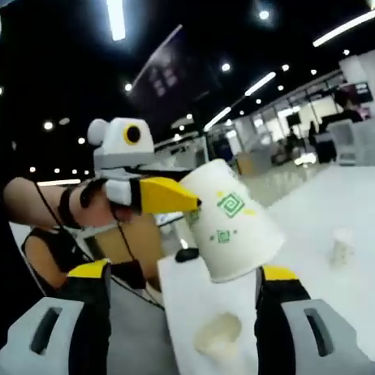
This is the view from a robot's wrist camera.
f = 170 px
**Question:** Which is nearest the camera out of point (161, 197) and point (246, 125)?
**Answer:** Point (161, 197).

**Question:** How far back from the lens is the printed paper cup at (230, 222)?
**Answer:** 0.11 m.

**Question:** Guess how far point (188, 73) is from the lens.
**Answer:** 0.55 m.

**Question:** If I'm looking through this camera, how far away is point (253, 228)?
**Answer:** 0.11 m.

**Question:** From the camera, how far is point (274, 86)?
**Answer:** 4.25 m.

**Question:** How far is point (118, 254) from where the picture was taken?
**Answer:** 1.90 m.

